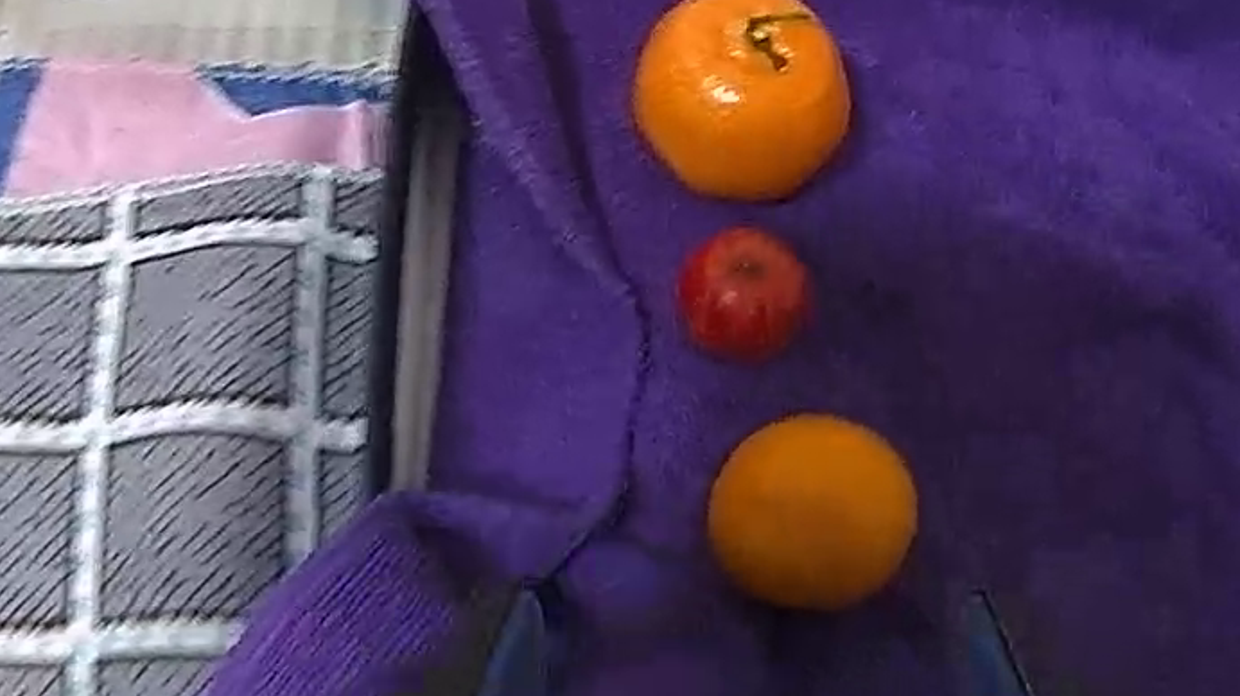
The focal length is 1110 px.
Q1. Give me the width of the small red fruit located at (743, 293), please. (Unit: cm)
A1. 2.5 centimeters

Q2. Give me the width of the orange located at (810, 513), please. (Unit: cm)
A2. 3.5 centimeters

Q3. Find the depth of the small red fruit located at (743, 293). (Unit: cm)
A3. 19.9 centimeters

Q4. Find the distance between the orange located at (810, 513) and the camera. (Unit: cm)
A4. 17.1 centimeters

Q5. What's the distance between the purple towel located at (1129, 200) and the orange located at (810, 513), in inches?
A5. 5.4 inches

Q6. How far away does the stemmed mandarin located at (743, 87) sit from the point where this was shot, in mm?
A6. 203 millimeters

